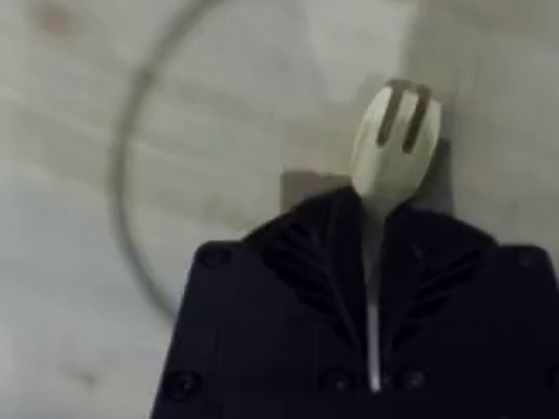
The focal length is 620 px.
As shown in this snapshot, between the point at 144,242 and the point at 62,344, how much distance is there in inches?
2.14

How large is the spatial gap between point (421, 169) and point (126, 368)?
0.14 m

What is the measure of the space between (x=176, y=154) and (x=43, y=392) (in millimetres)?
112

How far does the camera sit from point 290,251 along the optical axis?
6.79 inches

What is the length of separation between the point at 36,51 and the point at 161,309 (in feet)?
0.32

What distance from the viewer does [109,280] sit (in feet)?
0.78

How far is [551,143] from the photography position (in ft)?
0.63

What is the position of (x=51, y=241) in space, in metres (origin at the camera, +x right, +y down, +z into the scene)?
(-0.079, 0.011, 0.236)

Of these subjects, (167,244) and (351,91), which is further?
(167,244)

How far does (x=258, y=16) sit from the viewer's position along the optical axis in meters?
0.20

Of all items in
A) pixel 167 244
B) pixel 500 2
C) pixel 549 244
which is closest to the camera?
pixel 500 2

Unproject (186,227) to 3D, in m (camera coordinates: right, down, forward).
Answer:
(-0.032, 0.006, 0.226)

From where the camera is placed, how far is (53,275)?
9.49 inches

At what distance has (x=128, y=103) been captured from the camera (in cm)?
21.4

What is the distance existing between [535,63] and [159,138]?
0.13 metres

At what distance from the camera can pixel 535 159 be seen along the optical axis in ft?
0.64

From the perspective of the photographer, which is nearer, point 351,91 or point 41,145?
point 351,91

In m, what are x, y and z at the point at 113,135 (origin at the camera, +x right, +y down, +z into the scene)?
(-0.055, -0.025, 0.219)

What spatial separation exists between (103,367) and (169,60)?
0.393ft

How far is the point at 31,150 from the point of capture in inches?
8.89

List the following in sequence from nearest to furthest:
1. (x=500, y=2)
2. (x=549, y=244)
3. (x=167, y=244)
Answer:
(x=500, y=2) < (x=549, y=244) < (x=167, y=244)

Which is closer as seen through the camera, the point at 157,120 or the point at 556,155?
the point at 556,155

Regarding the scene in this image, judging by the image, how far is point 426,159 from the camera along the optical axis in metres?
0.20
